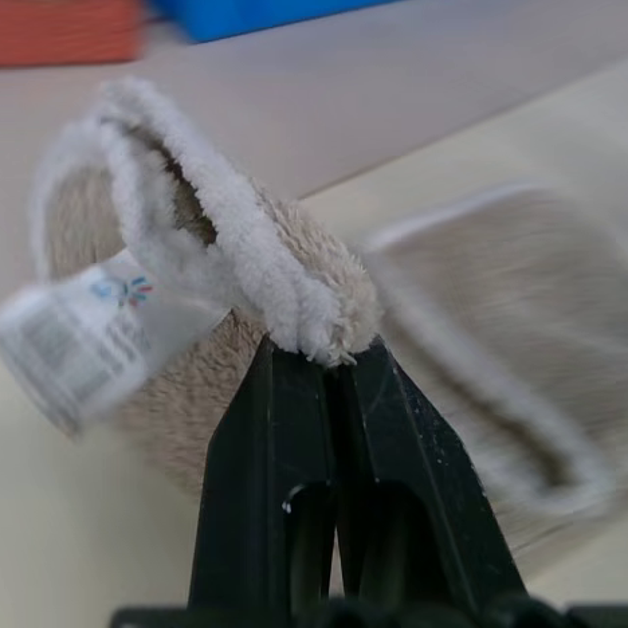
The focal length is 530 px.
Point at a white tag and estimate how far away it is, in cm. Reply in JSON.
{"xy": [130, 326], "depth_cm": 10.7}
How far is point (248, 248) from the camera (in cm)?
7.7
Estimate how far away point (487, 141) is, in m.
0.315
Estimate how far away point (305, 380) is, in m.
0.071
